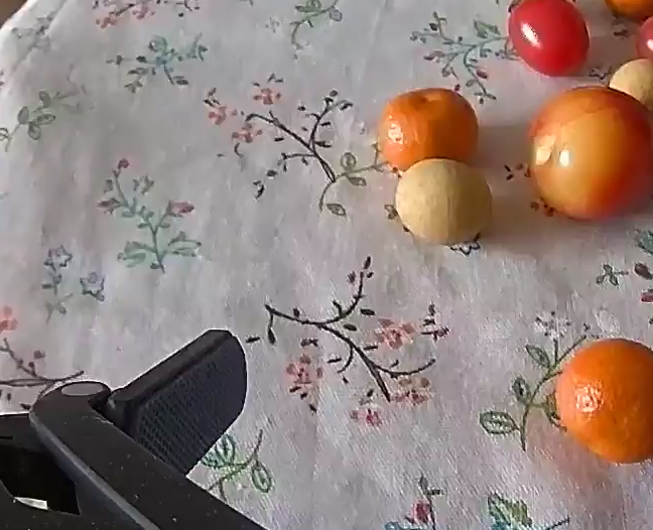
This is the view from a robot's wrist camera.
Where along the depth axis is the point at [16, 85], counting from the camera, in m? 0.305 m.
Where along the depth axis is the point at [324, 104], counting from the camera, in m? 0.285 m.
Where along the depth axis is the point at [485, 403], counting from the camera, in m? 0.204 m.
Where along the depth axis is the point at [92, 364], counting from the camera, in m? 0.229 m.
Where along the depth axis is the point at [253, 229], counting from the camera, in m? 0.253 m.
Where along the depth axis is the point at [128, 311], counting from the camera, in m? 0.239 m.
